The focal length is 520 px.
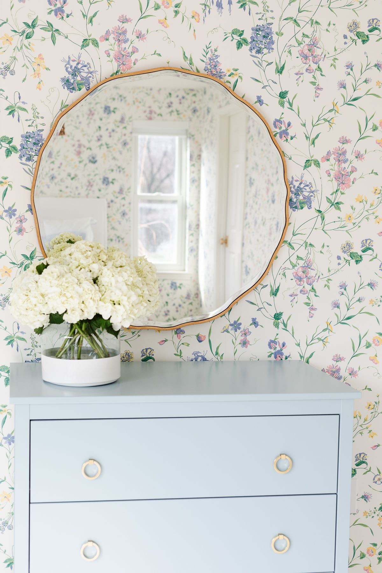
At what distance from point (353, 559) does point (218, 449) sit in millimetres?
924

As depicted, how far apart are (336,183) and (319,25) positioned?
0.51 meters

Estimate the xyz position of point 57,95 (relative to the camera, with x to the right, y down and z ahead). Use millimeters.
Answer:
(-401, -576, 1558)

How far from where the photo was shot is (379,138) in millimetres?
1739

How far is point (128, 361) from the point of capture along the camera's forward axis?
1674mm

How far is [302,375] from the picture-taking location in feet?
5.07

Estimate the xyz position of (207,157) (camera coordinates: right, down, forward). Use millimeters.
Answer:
(50, -403, 1617)

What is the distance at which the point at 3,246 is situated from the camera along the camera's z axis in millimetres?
1580

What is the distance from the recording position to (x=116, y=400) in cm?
126

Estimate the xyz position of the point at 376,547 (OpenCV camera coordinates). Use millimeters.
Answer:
(665, 938, 1861)

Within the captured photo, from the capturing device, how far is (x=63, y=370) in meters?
1.32

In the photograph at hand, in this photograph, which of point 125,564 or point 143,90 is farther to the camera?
point 143,90

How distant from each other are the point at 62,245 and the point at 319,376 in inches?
33.1

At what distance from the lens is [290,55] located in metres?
1.66

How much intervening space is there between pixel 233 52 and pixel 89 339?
1001mm

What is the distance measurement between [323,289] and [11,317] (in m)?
1.01

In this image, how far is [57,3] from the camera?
5.06 ft

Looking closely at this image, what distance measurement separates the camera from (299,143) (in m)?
1.69

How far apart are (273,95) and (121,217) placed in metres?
0.63

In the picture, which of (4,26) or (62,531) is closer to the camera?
(62,531)
